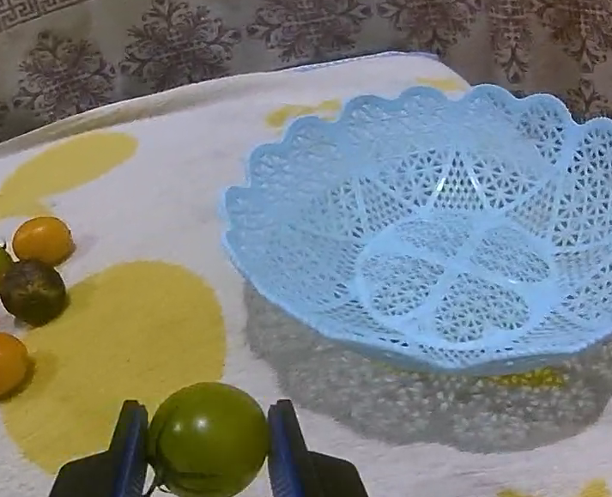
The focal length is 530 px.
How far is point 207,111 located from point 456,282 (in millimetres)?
331

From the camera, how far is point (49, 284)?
29.1cm

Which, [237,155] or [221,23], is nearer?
[237,155]

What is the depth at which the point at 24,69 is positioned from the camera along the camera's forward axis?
0.564 meters

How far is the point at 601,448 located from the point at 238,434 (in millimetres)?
147

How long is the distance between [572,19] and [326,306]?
0.515 m

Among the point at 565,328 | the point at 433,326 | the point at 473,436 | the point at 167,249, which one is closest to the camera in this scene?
the point at 473,436

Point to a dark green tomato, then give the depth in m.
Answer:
(209, 439), 0.107 m

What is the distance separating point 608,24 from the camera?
49.9 centimetres

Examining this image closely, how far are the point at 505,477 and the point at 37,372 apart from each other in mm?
242

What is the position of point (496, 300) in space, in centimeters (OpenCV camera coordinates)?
(9.1, 2.3, 23.8)

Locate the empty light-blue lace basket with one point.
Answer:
[453, 228]

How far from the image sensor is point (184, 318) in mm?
274

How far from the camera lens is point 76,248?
1.167 ft

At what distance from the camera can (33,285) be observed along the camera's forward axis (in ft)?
0.933

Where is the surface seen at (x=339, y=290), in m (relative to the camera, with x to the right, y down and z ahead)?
(0.017, 0.020, 0.259)

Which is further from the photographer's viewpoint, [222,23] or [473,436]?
[222,23]

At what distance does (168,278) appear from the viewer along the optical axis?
30.5cm

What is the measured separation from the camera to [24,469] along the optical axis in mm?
209
